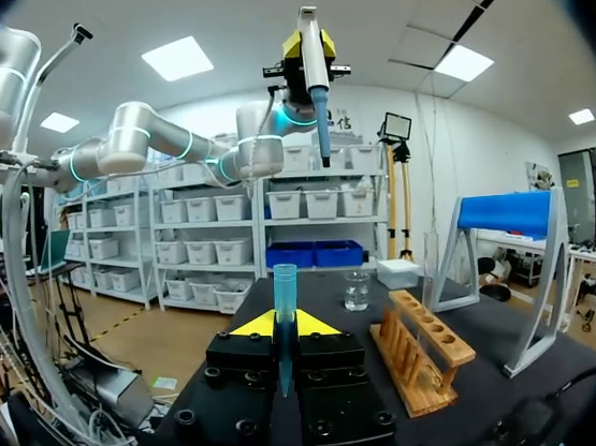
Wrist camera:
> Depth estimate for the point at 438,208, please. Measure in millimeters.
About 2443 mm.
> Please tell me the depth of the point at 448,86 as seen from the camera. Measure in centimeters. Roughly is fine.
About 210 cm.
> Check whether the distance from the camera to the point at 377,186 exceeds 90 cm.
Yes.
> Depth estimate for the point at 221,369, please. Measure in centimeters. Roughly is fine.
About 7 cm.
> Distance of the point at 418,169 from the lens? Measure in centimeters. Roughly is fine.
About 244 cm.
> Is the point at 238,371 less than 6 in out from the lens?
Yes.
